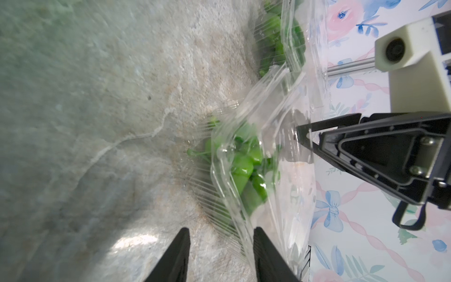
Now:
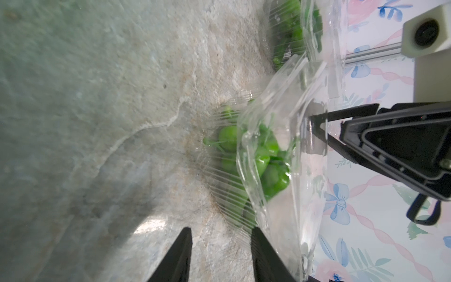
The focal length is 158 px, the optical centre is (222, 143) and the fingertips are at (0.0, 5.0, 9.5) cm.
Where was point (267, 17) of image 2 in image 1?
[252, 33]
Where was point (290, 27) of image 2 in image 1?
[274, 42]
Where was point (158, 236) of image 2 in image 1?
[142, 249]
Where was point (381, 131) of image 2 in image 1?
[356, 141]
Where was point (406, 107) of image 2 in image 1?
[378, 119]
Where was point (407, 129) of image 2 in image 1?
[381, 138]
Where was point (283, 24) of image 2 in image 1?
[267, 39]
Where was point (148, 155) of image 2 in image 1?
[131, 166]
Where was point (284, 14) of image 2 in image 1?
[267, 30]
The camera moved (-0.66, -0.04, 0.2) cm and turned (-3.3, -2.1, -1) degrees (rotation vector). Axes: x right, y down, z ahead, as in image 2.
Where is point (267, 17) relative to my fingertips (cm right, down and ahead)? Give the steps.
Same point in image 1: (252, 33)
Lens distortion: small
Without the rotation = (252, 33) rotated by (3.3, 2.1, 1) degrees = (262, 19)
Shift in x = 262 − 267 = -5 px, too small to triangulate
Depth ≈ 20.0 cm
Right of the camera ≈ 5.8 cm
Down from the camera ≈ -15.0 cm
Offset = (right, down, depth) − fingertips = (5.8, -15.0, 20.0) − (0.0, 5.0, 9.5) = (5.8, -20.0, 10.5) cm
Would the fingertips close on that exact spot? no
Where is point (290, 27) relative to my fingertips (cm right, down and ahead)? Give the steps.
Same point in image 1: (274, 42)
Lens distortion: small
Without the rotation = (274, 42) rotated by (3.3, 2.1, 1) degrees = (285, 28)
Shift in x = 285 − 290 = -5 px, too small to triangulate
Depth ≈ 18.6 cm
Right of the camera ≈ 8.1 cm
Down from the camera ≈ -12.9 cm
Offset = (right, down, depth) − fingertips = (8.1, -12.9, 18.6) − (0.0, 5.0, 9.5) = (8.1, -17.9, 9.1) cm
Would the fingertips close on that exact spot? no
